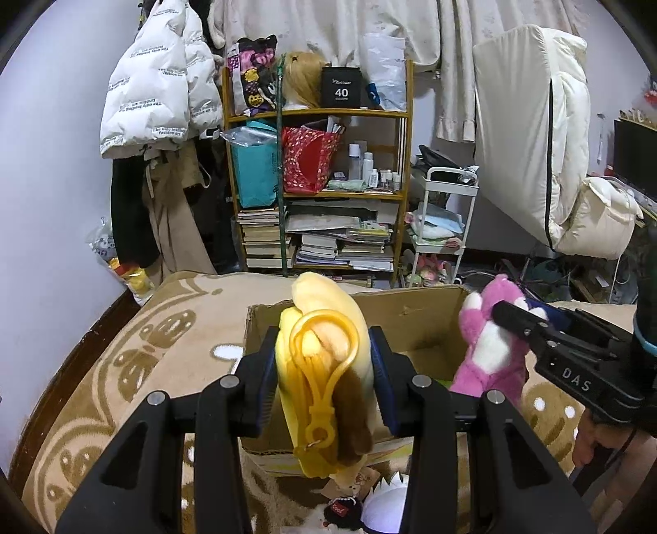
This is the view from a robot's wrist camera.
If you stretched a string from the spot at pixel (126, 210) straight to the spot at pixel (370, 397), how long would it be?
99.9 cm.
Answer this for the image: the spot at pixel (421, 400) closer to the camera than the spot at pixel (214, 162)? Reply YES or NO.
YES.
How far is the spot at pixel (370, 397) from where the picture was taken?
8.9 cm.
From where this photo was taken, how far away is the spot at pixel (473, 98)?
71.4 cm.
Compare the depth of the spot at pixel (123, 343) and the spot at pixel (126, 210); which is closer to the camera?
The spot at pixel (123, 343).
